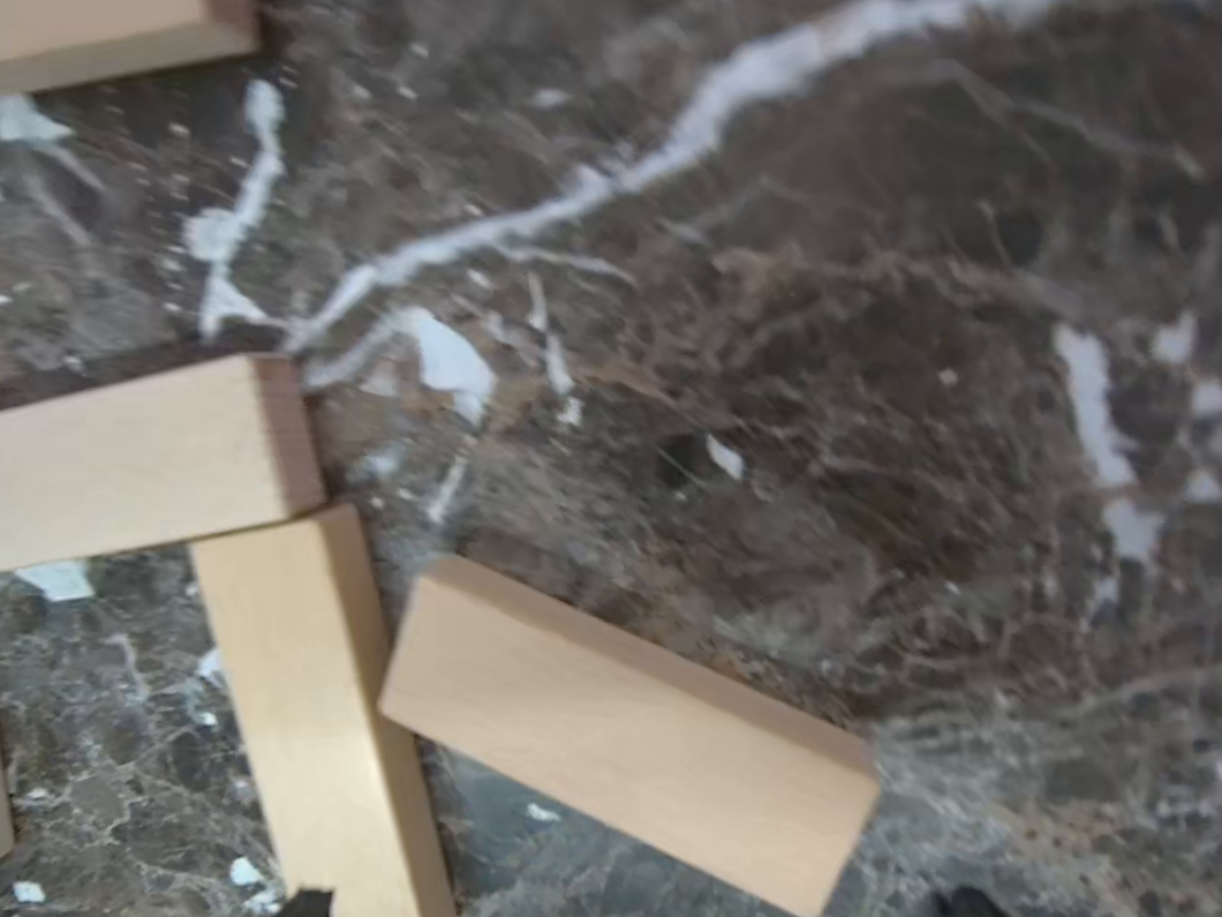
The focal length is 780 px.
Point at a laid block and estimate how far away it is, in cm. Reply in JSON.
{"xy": [704, 768], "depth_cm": 13.9}
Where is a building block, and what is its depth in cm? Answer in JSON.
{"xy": [289, 595], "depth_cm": 14.8}
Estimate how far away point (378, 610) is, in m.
0.159
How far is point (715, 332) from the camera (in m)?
0.138
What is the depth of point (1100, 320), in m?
0.126
